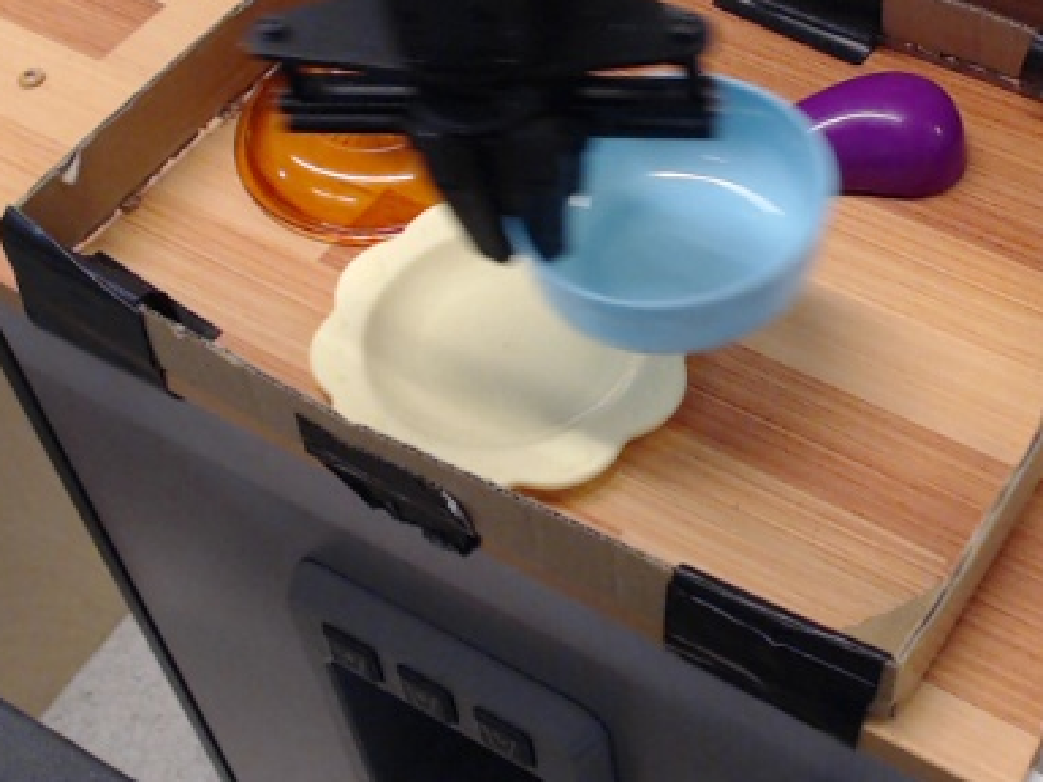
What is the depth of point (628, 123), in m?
0.367
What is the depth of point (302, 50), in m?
0.357
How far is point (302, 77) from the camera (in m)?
0.370
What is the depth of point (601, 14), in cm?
35.5
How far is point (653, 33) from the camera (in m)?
0.350
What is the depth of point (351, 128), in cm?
37.8
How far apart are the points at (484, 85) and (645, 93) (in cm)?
3.6
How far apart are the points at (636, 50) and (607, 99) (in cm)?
2.1
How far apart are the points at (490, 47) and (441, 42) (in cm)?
1.0
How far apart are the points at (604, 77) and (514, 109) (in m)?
0.021
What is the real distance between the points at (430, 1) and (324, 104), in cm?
5.3
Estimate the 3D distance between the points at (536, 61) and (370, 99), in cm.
4.7
